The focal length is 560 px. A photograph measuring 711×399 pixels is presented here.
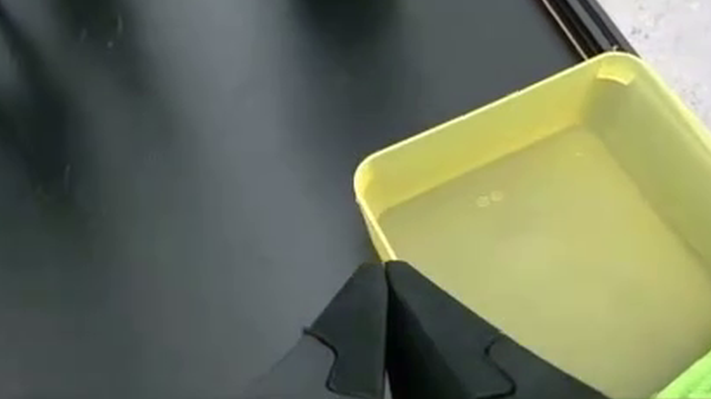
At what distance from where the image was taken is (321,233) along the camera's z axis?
36.2cm

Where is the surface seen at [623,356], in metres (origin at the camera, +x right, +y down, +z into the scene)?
(0.150, 0.088, 0.325)

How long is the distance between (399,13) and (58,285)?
314 millimetres

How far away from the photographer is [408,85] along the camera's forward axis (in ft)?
1.344

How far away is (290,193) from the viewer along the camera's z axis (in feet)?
1.229

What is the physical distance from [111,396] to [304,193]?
0.552 feet

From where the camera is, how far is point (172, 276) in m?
0.350

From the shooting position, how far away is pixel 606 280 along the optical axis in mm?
345

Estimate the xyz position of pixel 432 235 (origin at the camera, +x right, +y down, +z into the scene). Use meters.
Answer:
(0.048, 0.022, 0.359)

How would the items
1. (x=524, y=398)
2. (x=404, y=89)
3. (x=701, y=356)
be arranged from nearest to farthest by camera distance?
1. (x=524, y=398)
2. (x=701, y=356)
3. (x=404, y=89)

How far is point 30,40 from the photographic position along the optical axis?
0.434 meters

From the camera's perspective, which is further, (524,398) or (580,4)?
(580,4)

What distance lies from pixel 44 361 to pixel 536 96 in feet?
1.112

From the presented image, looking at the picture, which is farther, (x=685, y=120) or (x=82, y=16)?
(x=82, y=16)

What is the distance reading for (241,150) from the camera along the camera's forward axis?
1.277 ft

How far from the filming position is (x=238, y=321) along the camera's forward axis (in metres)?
0.338

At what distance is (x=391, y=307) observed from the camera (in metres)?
0.087

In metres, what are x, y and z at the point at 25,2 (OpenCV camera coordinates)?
(-0.278, -0.165, 0.452)

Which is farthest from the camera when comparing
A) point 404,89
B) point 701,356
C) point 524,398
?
point 404,89

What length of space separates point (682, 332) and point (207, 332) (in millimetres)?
275

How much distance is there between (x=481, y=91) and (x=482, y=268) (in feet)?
0.436

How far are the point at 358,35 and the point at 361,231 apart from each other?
162mm

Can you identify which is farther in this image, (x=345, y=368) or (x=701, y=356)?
(x=701, y=356)
